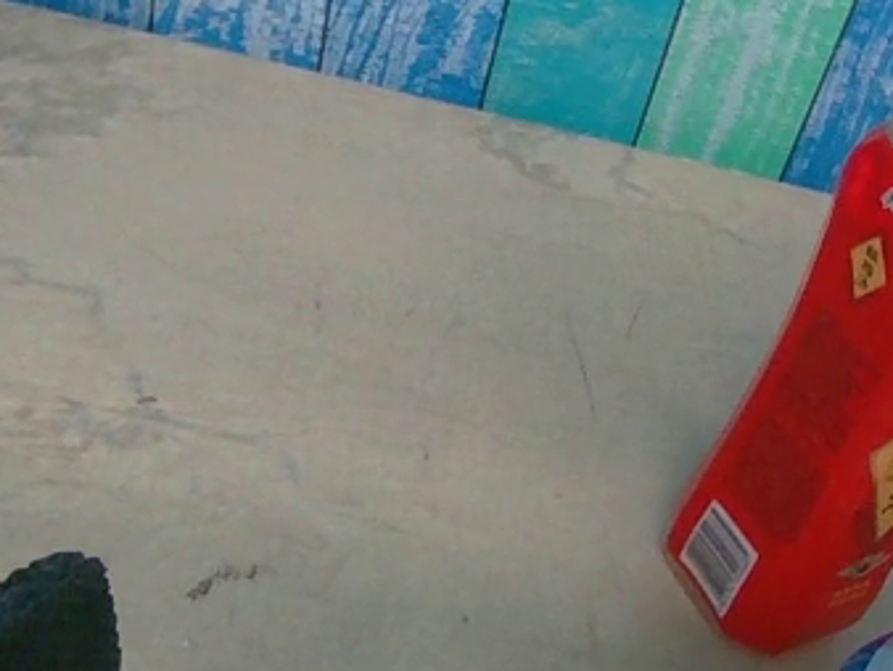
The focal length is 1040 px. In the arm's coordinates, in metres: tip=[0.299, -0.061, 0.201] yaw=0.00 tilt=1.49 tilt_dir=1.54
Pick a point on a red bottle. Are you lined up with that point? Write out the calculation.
Red bottle: at (873, 379)
Where the gripper would land, going straight down: below the picture
Offset right in the picture ≈ 0.102 m
Offset up in the picture ≈ 0.150 m
Picture right, in the arm's axes = (cos(yaw), sin(yaw)) = (cos(0.00), sin(0.00)) = (1.000, 0.000)
Picture up, in the arm's axes = (-sin(yaw), cos(yaw)) = (0.000, 1.000)
Move = offset right · picture right + offset up · picture up = 0.102 · (1.000, 0.000) + 0.150 · (0.000, 1.000) = (0.102, 0.150) m
New position = tip + move = (0.299, -0.061) + (0.102, 0.150) = (0.401, 0.089) m
Distance to move = √(0.102² + 0.150²) = 0.181 m
Lined up (within 0.02 m)? 0.181 ≥ 0.02, so no
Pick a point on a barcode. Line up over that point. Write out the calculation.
Barcode: at (719, 553)
Where the gripper would land, going straight down: below the picture
Offset right in the picture ≈ 0.093 m
Offset up in the picture ≈ 0.165 m
Picture right, in the arm's axes = (cos(yaw), sin(yaw)) = (cos(0.00), sin(0.00)) = (1.000, 0.000)
Picture up, in the arm's axes = (-sin(yaw), cos(yaw)) = (0.000, 1.000)
Move = offset right · picture right + offset up · picture up = 0.093 · (1.000, 0.000) + 0.165 · (0.000, 1.000) = (0.093, 0.165) m
New position = tip + move = (0.299, -0.061) + (0.093, 0.165) = (0.392, 0.104) m
Distance to move = √(0.093² + 0.165²) = 0.189 m
Lined up already (within 0.02 m)? 0.189 ≥ 0.02, so no
